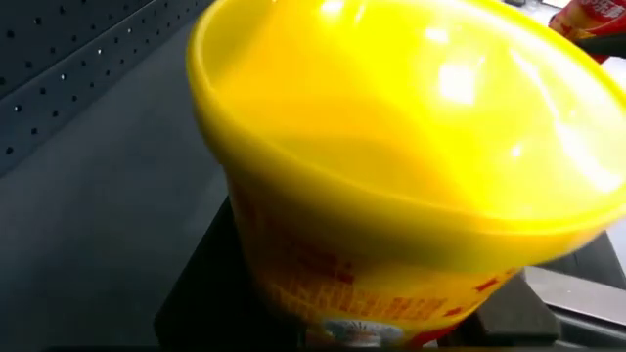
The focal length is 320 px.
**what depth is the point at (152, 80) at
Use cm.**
37.5

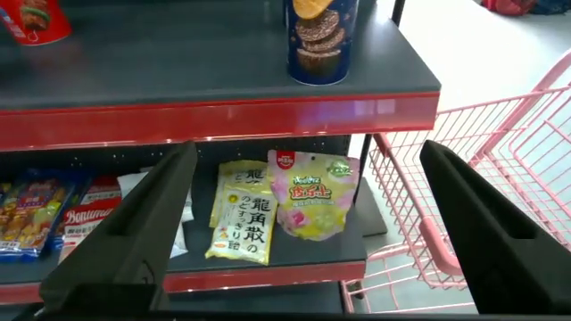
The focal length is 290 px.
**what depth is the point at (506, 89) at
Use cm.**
201.2

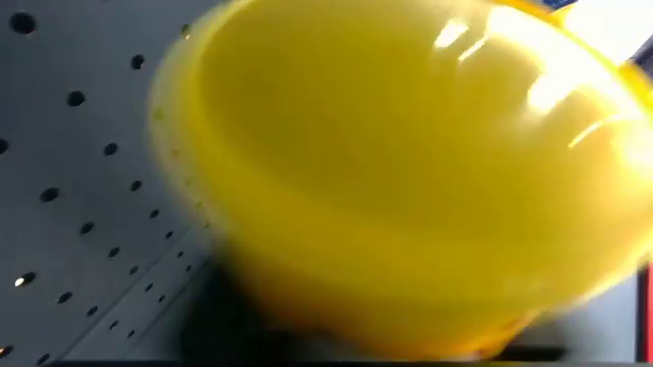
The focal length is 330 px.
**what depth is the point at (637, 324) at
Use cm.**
24.2

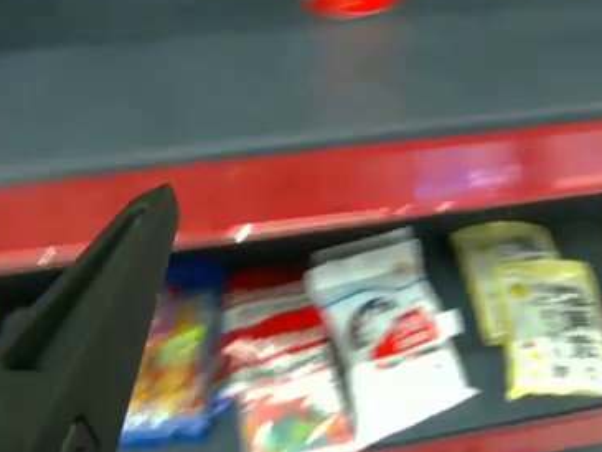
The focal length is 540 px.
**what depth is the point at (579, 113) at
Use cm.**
28.1

